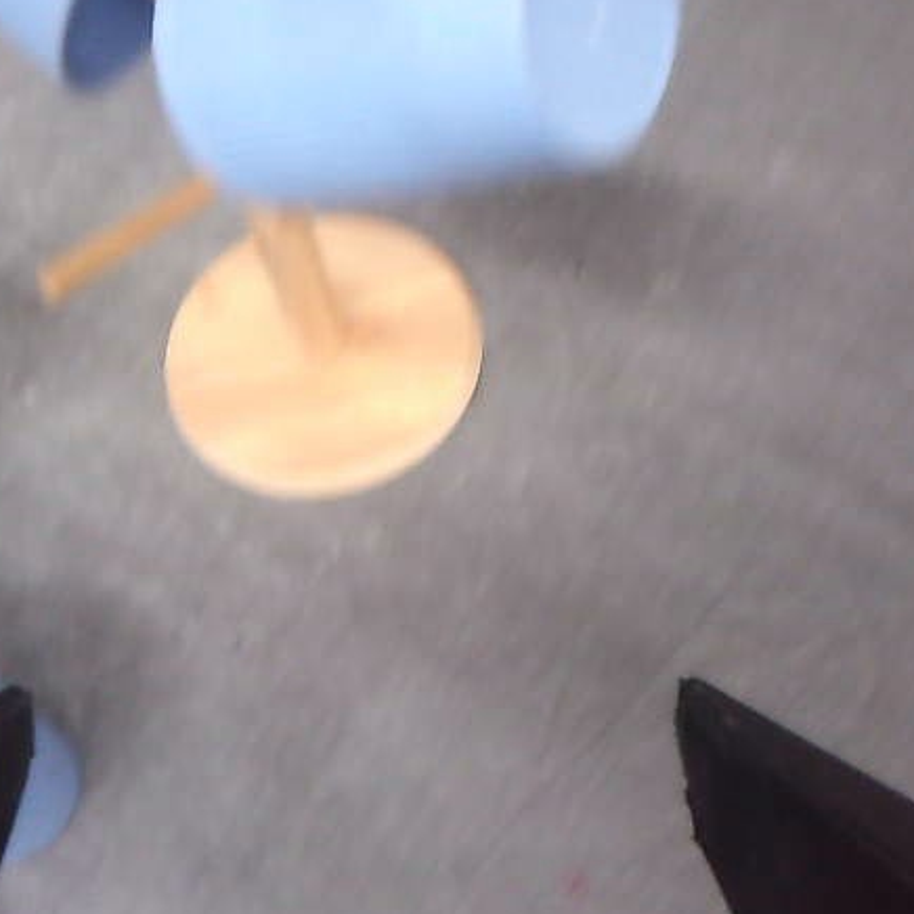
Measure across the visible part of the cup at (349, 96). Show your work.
Physical size ≈ 12.7 cm
Opposite edges: (164, 96), (661, 96)
Apparent size = 661 − 164 = 497 px
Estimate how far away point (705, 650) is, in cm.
37.0
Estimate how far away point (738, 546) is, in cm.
38.5
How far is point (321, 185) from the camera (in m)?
0.248
